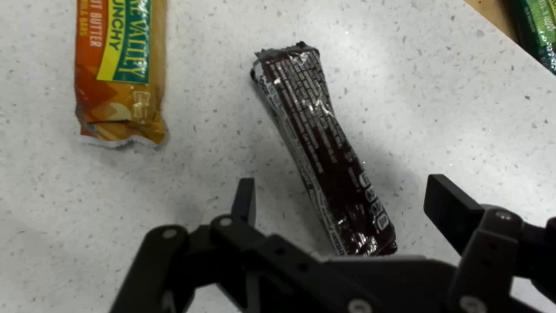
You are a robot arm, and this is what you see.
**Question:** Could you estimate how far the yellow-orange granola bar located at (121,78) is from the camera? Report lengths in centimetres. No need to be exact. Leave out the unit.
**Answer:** 16

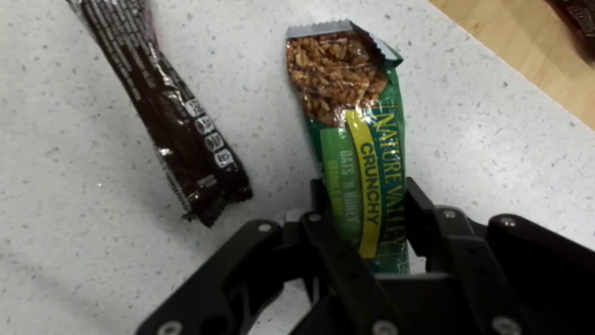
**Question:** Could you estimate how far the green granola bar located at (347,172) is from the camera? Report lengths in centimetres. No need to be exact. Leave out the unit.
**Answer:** 15

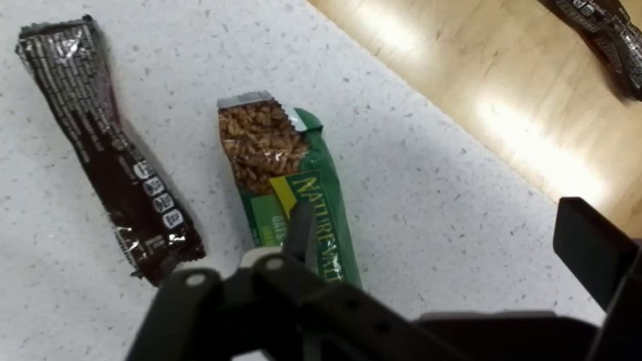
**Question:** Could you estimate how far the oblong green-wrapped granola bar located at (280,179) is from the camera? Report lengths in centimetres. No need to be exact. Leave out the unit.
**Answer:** 20

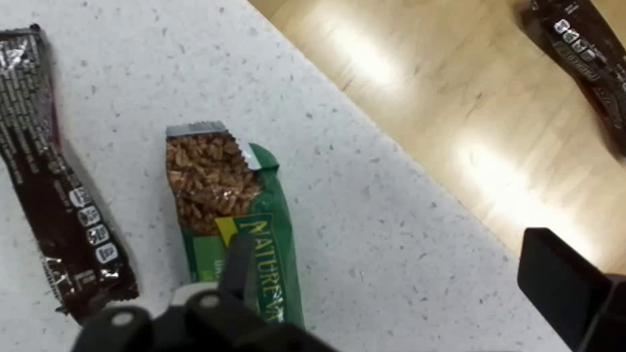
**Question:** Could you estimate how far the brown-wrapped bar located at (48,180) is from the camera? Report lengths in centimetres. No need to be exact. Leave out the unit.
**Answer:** 19

